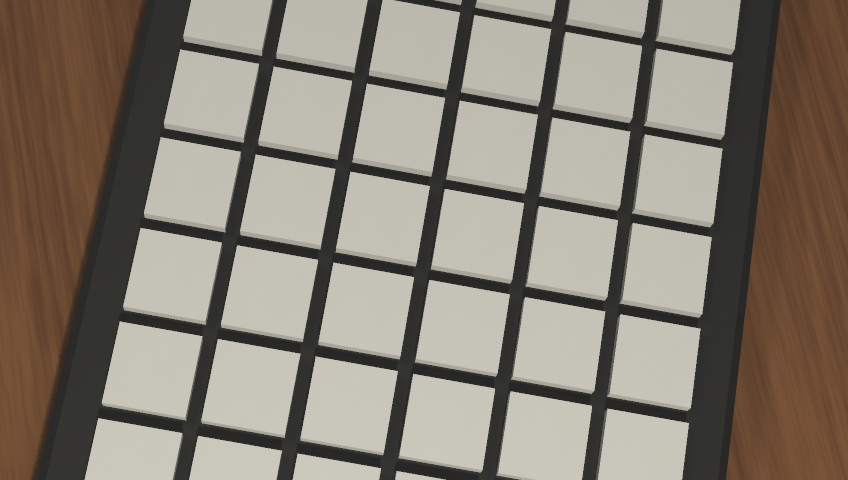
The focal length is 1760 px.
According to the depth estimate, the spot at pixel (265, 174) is 0.346 meters from the camera.
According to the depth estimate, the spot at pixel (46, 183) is 0.360 meters from the camera.
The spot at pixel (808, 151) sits 0.375 meters from the camera.
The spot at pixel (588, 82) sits 0.357 meters from the camera.
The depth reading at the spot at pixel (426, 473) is 0.335 meters.
